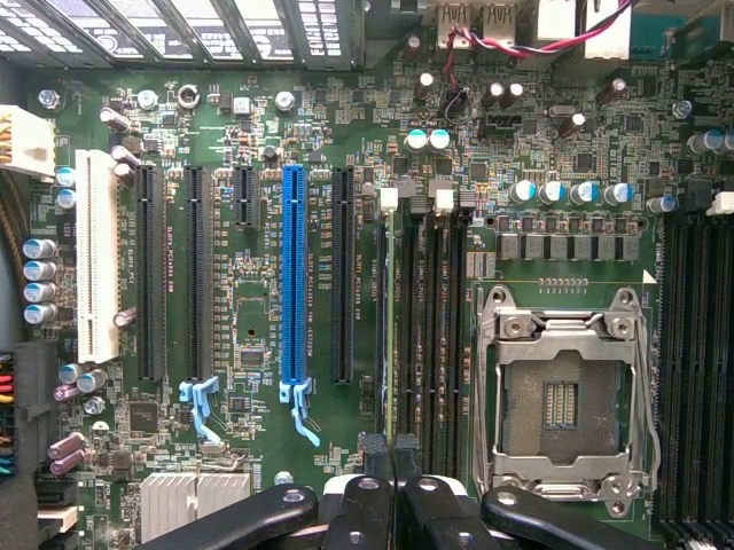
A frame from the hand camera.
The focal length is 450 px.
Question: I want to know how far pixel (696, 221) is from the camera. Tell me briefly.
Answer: Along the camera's viewing axis, pixel (696, 221) is 7.5 inches out.

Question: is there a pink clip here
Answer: No.

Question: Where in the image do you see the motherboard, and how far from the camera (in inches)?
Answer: (258, 309), 7.8 inches

